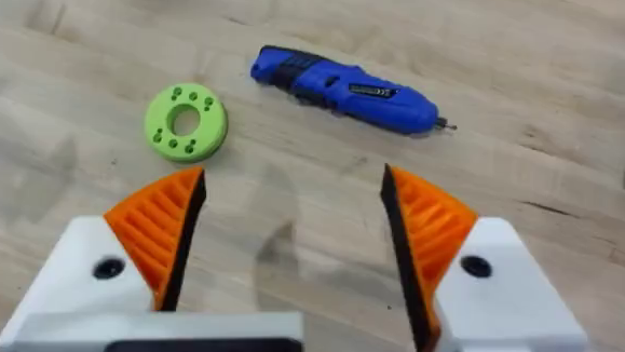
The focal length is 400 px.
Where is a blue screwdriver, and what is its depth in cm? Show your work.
Position in the image: (344, 84)
Edge pixels: (255, 60), (447, 123)
Apparent span = √((447 − 255)² + (123 − 60)²) = 202 px
Actual span ≈ 21.8 cm
Depth = focal length × actual span ÷ apparent span = 400 × 21.8 ÷ 202 = 43.2 cm
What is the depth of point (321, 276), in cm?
40.7
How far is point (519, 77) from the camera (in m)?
0.450
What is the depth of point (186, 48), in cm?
46.7
